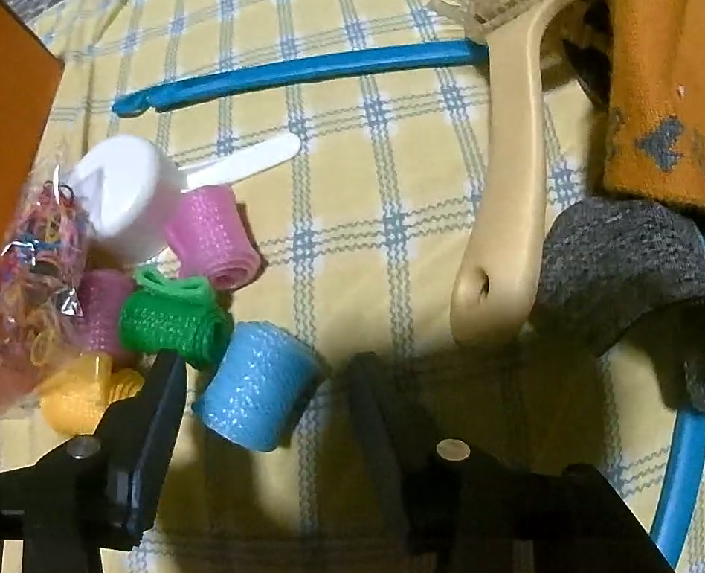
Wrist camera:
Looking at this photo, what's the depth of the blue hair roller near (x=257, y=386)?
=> Approximately 11.1 centimeters
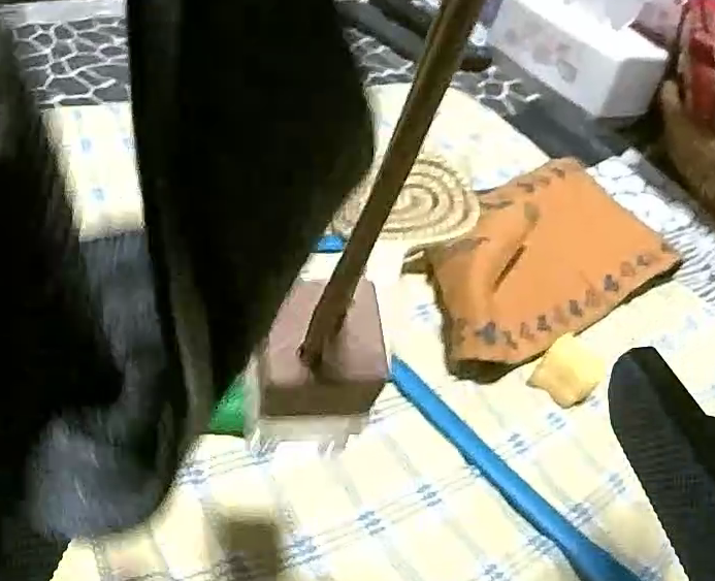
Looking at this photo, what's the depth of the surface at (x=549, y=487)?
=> Approximately 27.7 centimeters
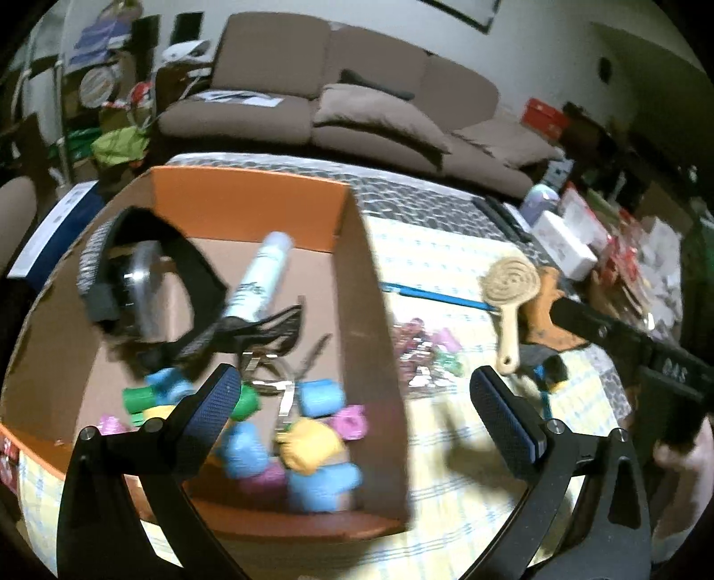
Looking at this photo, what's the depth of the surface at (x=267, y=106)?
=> Approximately 82.9 centimeters
